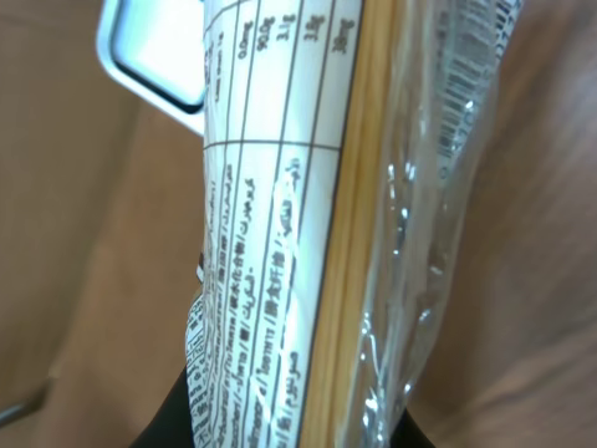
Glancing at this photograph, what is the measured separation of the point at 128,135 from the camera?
41.4 cm

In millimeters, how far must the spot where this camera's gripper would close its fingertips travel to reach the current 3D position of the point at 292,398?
43

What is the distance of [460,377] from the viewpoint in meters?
0.266

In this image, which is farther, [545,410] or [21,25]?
[21,25]

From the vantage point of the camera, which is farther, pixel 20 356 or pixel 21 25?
pixel 20 356

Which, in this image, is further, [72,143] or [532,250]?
[72,143]

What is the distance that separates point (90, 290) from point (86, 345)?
0.302 feet

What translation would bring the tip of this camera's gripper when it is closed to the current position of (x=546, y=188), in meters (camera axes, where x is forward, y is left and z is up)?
(0.130, -0.140, 0.053)

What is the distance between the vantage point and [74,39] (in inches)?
12.26

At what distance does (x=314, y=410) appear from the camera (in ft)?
0.177

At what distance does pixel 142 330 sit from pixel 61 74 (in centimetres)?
28.7

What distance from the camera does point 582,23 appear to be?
20.6cm

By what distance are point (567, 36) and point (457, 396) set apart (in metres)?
0.216

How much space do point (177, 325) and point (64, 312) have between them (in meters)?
0.252

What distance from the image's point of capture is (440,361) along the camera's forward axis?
0.271m

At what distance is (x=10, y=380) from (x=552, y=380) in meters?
0.700

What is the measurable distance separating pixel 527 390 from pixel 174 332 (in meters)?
0.325

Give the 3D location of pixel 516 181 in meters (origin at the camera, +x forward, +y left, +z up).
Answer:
(0.231, -0.120, 0.024)

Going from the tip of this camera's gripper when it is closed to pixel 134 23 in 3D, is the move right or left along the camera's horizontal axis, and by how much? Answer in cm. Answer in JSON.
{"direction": "left", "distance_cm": 10.0}

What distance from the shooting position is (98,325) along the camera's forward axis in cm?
52.0

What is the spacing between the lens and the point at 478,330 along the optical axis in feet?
0.838

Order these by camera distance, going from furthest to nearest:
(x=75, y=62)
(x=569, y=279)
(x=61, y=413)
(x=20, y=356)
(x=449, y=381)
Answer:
(x=61, y=413), (x=20, y=356), (x=75, y=62), (x=449, y=381), (x=569, y=279)

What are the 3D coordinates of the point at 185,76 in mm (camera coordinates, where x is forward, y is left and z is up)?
(260, 74, 97)

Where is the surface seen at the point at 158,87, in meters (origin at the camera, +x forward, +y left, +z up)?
(0.269, 0.096, 0.093)

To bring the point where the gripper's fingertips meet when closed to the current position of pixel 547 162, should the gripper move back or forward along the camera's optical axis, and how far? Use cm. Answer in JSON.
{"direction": "forward", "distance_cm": 12.8}

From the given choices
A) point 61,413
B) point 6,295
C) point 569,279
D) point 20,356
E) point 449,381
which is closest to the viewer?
point 569,279

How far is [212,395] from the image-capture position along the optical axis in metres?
0.062
